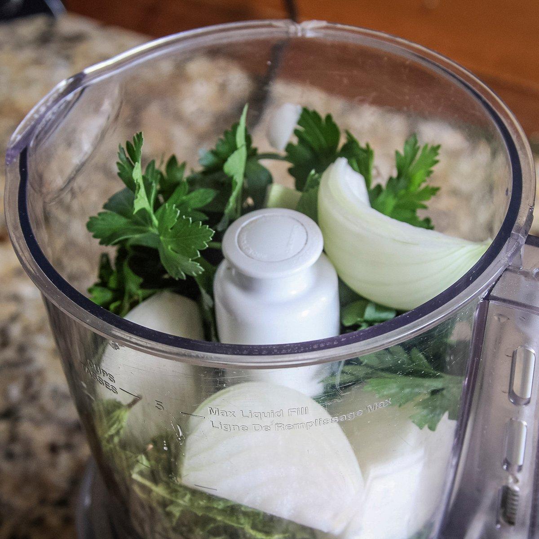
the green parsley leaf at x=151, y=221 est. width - 4.2 centimeters
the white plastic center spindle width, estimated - 4.0 centimeters
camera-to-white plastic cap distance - 33.6 centimeters
